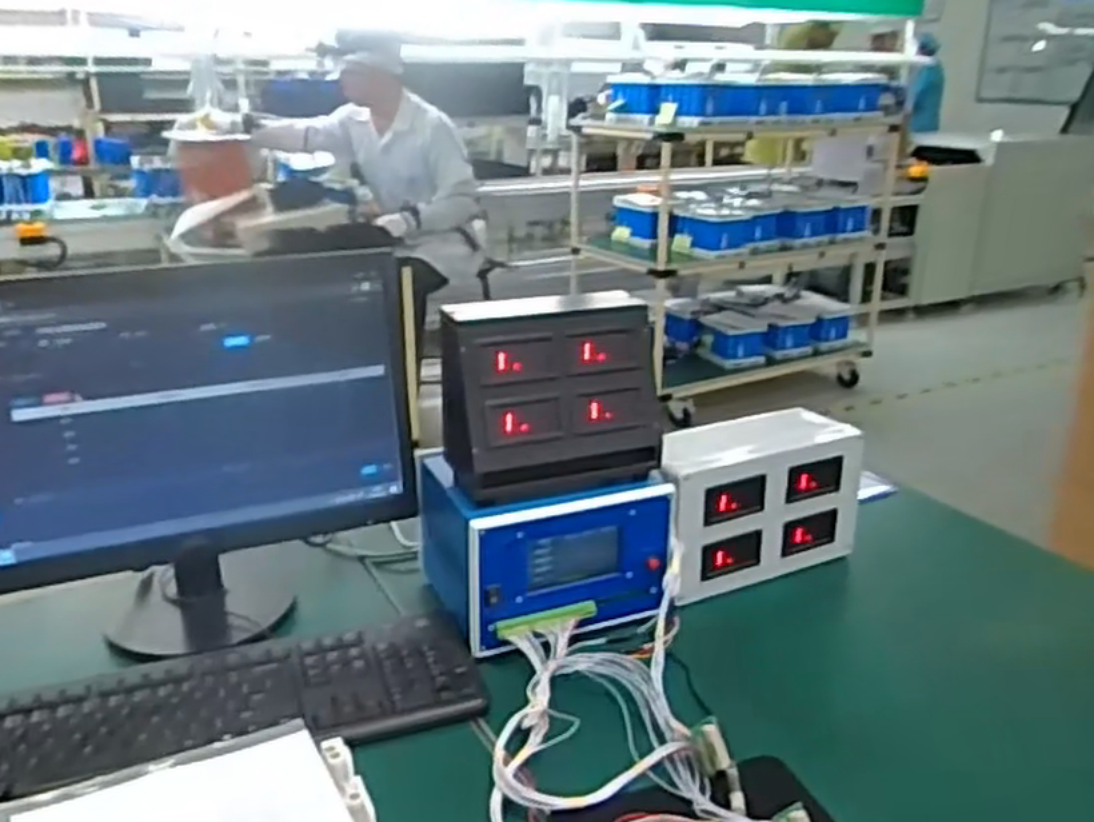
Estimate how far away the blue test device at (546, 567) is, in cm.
93.9
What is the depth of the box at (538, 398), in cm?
88.3
